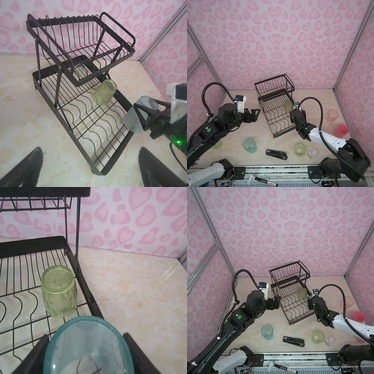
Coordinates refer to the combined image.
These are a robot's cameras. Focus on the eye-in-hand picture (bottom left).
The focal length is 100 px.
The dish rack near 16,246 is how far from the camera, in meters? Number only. 0.319
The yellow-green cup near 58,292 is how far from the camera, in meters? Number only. 0.182
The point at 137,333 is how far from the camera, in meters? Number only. 0.278
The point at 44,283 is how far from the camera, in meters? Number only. 0.185
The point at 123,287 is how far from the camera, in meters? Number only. 0.362
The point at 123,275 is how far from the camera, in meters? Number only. 0.397
